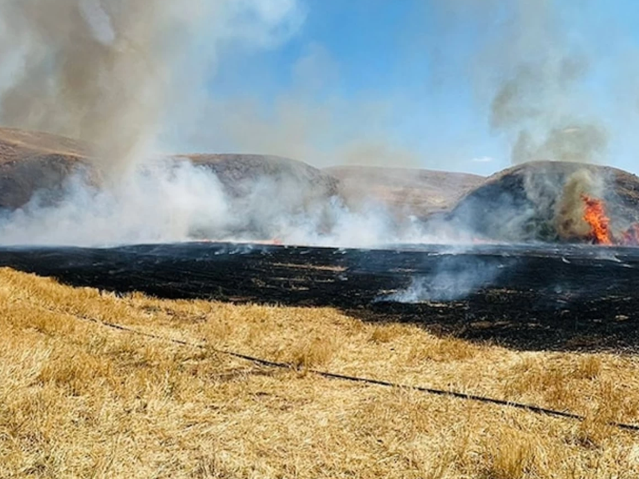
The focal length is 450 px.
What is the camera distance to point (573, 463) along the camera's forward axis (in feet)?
19.0

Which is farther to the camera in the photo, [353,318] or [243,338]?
[353,318]

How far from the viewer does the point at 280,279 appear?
97.5ft

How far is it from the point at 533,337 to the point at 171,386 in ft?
39.0

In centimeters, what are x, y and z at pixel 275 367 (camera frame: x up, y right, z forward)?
(-304, -104, 1065)

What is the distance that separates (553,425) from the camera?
290 inches

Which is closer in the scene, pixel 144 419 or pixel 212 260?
pixel 144 419

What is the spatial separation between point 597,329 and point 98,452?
16.6 meters

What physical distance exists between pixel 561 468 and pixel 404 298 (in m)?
17.1

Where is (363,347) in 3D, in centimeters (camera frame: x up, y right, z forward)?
(-320, 130, 1322)

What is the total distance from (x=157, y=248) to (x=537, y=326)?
50464mm

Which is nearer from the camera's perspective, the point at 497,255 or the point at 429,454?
the point at 429,454

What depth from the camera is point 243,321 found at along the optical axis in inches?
632

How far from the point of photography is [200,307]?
60.6 ft

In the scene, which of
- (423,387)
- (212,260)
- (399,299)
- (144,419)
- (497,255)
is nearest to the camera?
(144,419)

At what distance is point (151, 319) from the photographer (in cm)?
1599

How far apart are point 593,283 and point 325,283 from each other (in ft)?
59.2

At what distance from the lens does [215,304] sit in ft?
63.2

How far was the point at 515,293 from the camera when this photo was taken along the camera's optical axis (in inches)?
991

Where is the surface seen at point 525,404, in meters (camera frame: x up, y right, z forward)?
(-3.09, 3.84, 8.37)

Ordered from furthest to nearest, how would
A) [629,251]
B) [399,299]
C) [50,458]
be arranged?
[629,251] → [399,299] → [50,458]

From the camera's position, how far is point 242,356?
11.4 m

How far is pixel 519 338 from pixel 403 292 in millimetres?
10124
